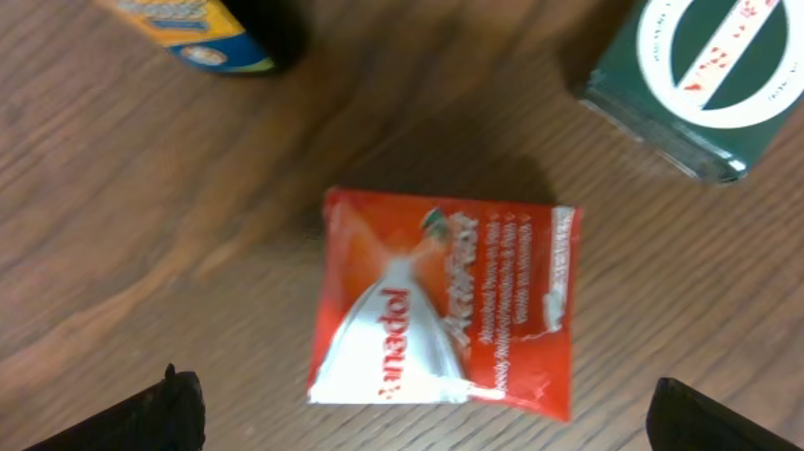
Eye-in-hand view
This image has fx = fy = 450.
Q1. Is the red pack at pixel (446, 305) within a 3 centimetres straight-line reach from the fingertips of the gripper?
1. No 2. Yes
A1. 1.

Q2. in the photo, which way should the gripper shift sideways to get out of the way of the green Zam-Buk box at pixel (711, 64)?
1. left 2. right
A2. 1.

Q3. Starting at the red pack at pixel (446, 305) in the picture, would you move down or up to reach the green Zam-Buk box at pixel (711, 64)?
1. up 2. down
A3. 1.

